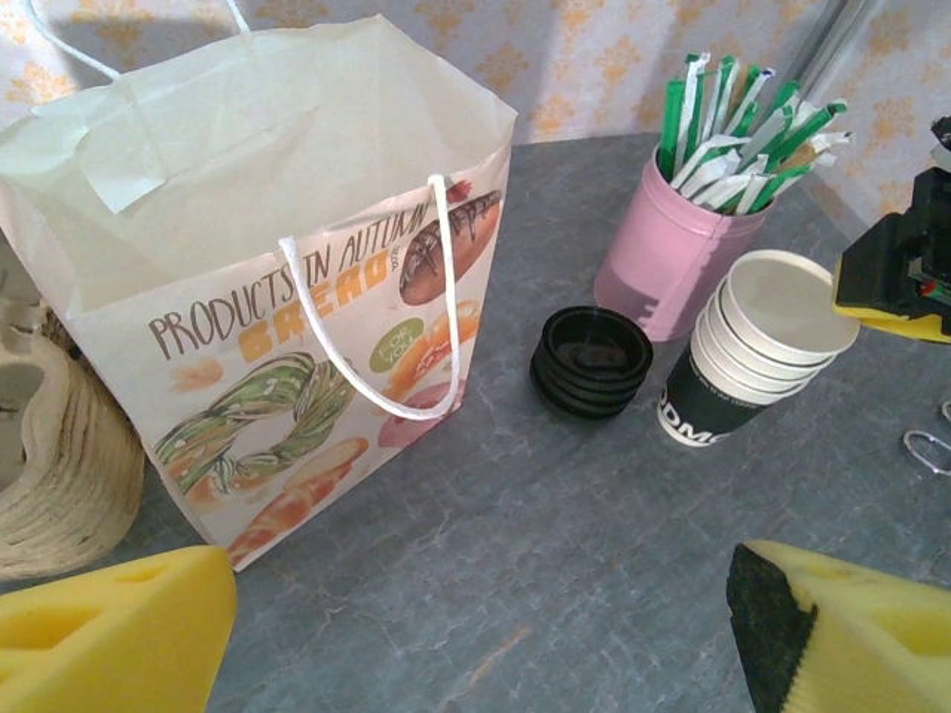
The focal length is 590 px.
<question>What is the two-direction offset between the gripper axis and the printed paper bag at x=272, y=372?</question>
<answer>Go 89 millimetres to the left and 45 millimetres down.</answer>
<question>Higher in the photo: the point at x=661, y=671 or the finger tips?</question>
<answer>In the photo, the finger tips appear higher than the point at x=661, y=671.</answer>
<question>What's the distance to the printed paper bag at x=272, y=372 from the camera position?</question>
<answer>256 millimetres, roughly.</answer>
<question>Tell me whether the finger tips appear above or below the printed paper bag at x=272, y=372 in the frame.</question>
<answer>In the frame, the finger tips are below the printed paper bag at x=272, y=372.</answer>
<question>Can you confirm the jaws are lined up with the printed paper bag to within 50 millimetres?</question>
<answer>Nope</answer>
